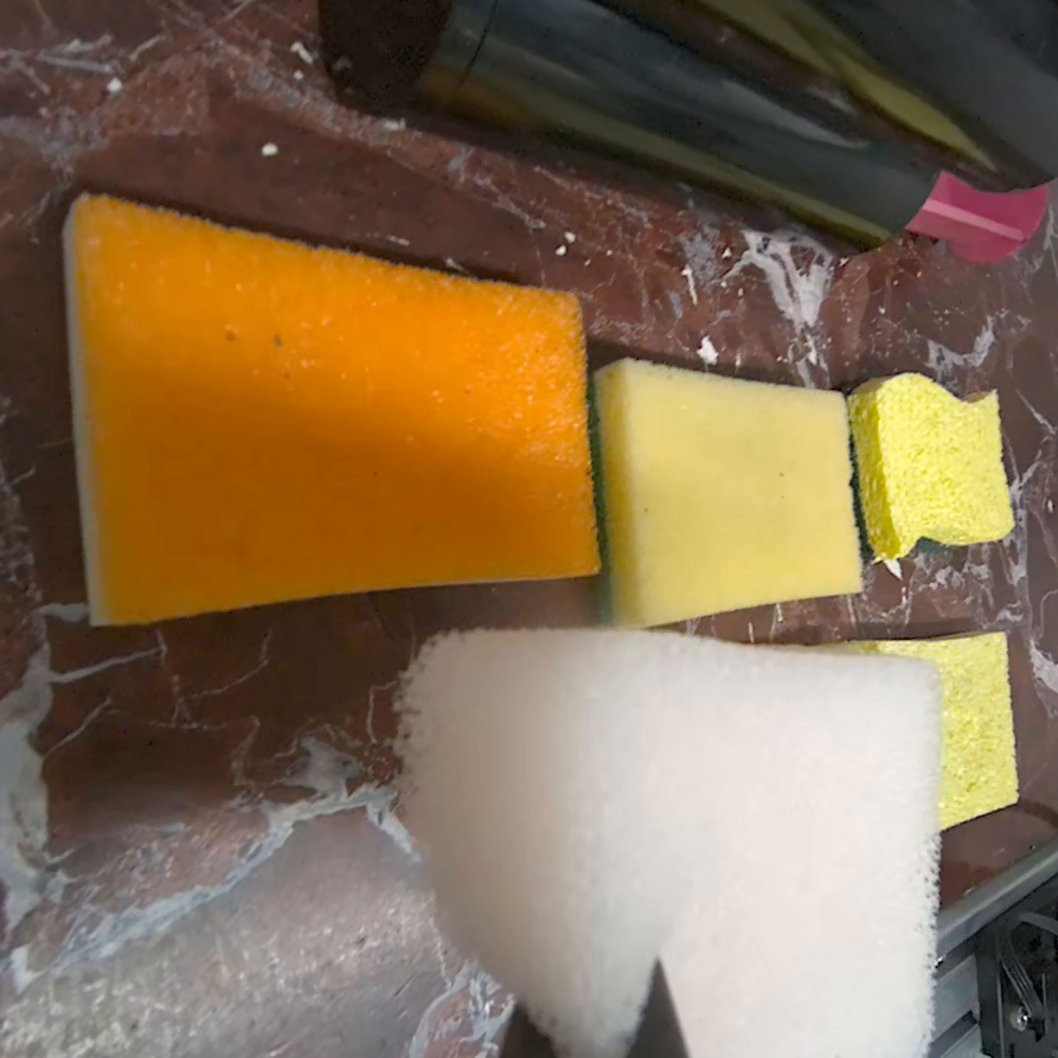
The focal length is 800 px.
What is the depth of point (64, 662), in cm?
14.8
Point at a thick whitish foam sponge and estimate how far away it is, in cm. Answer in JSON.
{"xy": [716, 870], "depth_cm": 9.9}
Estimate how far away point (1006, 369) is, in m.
0.455
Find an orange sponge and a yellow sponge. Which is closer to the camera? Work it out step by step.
Orange sponge: pixel (329, 411), depth ≈ 16.4 cm
Yellow sponge: pixel (929, 441), depth ≈ 33.8 cm
Depths: 16.4 < 33.8
Closer: orange sponge
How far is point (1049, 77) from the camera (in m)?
0.202
